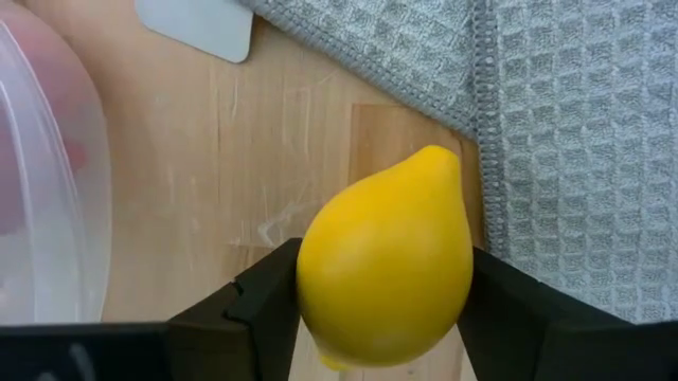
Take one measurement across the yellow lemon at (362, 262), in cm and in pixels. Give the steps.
Real size ≈ 4.2 cm
Opposite edges: (296, 272), (471, 246)
Size in the image = √((471 − 296)² + (272 − 246)²) = 177 px
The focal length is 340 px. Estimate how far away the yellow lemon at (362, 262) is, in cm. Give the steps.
Distance = focal length × real size ÷ size in the image = 340 × 4.2 ÷ 177 = 8.1 cm
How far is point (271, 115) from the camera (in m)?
0.11
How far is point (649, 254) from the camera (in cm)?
10.0
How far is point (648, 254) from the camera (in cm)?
10.0
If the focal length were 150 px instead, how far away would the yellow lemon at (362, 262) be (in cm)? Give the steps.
Distance = focal length × real size ÷ size in the image = 150 × 4.2 ÷ 177 = 3.6 cm
